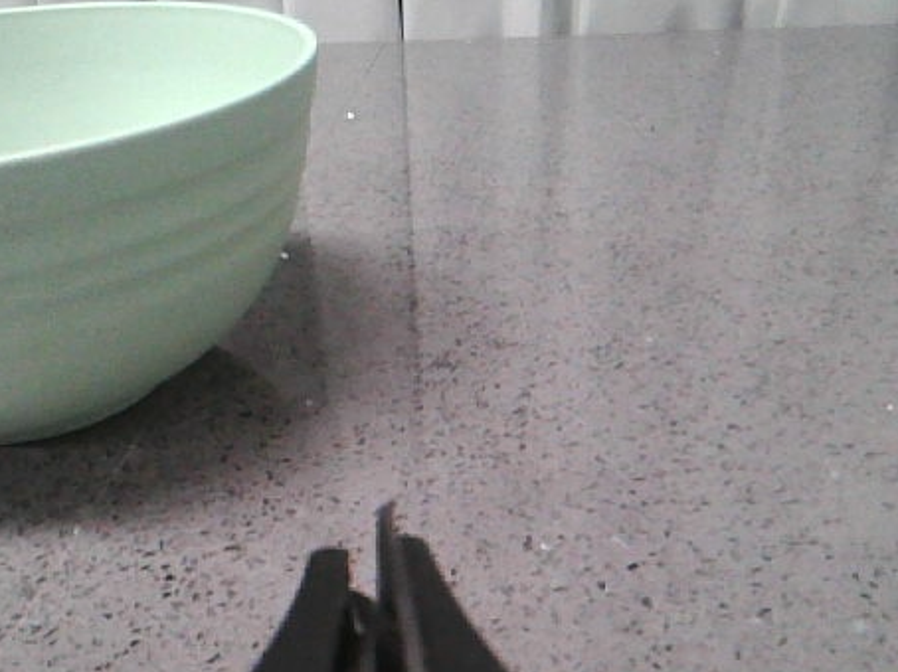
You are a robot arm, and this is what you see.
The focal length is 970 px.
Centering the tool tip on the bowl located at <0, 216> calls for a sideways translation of 3 in to the left.
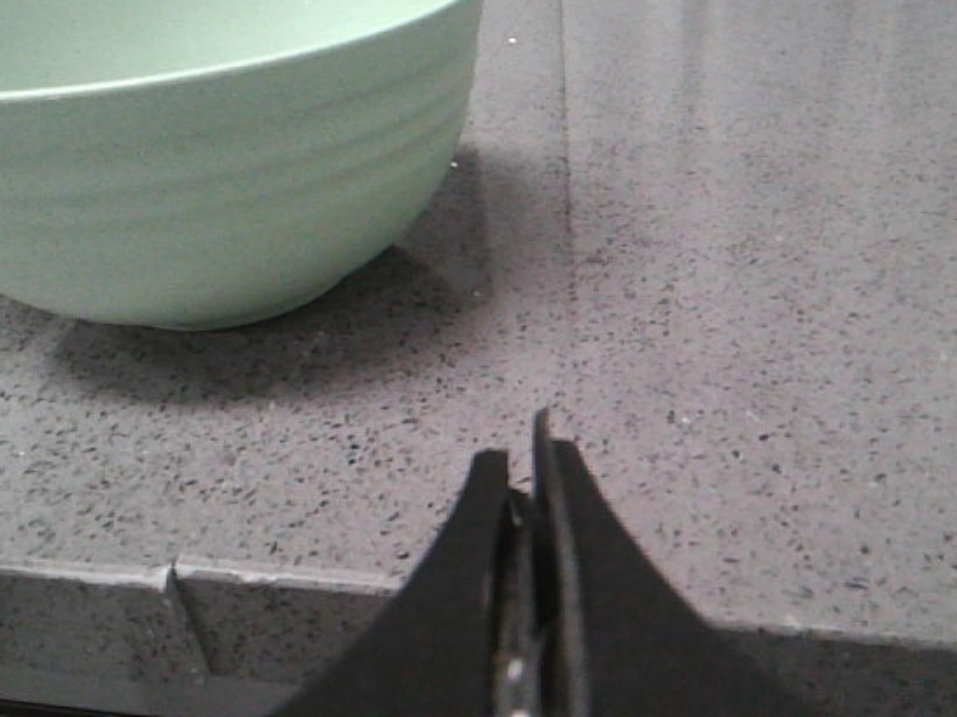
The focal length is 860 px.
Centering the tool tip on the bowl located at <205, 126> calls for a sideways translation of 3 in to the left.
